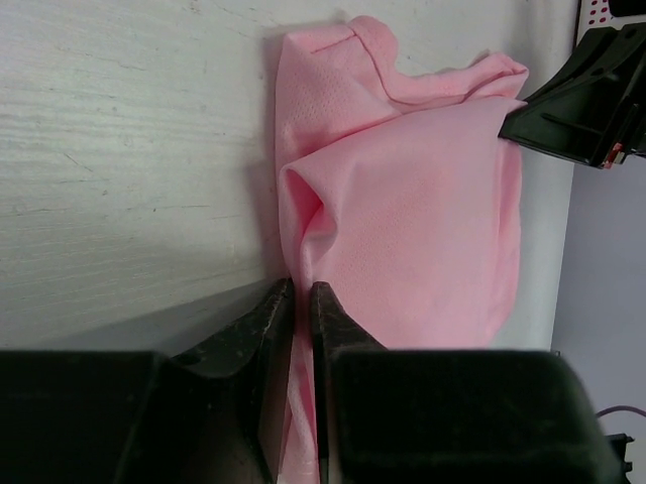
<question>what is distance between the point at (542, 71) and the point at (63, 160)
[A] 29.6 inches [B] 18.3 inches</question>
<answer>B</answer>
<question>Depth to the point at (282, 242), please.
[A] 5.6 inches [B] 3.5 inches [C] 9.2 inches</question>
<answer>A</answer>
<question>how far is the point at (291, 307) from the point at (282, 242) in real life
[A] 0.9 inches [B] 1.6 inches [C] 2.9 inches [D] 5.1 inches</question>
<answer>A</answer>
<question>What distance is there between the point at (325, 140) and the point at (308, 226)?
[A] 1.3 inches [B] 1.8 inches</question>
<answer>A</answer>
